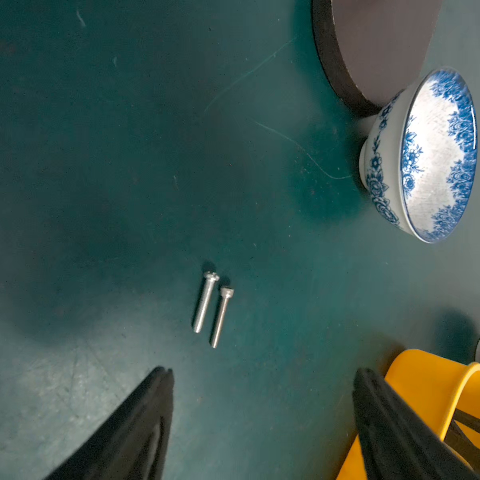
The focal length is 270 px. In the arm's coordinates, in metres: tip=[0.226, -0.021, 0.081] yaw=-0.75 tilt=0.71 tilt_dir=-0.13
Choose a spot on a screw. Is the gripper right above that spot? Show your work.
Screw: at (211, 277)
Where the gripper would land: (195, 320)
Gap right in the picture ~ 0.009 m
Gap up in the picture ~ 0.022 m
Picture right, in the arm's axes = (cos(yaw), sin(yaw)) = (cos(-0.75), sin(-0.75)) = (0.732, -0.682)
Picture up, in the arm's axes = (-sin(yaw), cos(yaw)) = (0.682, 0.732)
Move = gap right * picture right + gap up * picture up = 0.009 * (0.732, -0.682) + 0.022 * (0.682, 0.732) = (0.022, 0.010) m
Goal = tip + move = (0.226, -0.021) + (0.022, 0.010) = (0.248, -0.011) m
Length of the move = sqrt(0.022**2 + 0.010**2) = 0.024 m
Lined up (within 0.02 m)? 0.024 >= 0.02, so no
